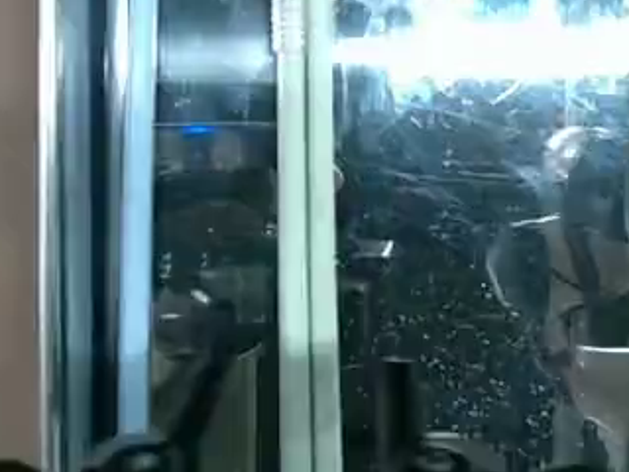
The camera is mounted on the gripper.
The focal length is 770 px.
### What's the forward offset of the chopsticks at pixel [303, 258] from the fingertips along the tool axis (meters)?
0.022m

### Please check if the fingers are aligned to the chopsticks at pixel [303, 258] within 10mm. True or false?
false

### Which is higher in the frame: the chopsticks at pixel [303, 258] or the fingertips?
the chopsticks at pixel [303, 258]

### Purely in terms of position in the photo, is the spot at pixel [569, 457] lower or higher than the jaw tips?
lower

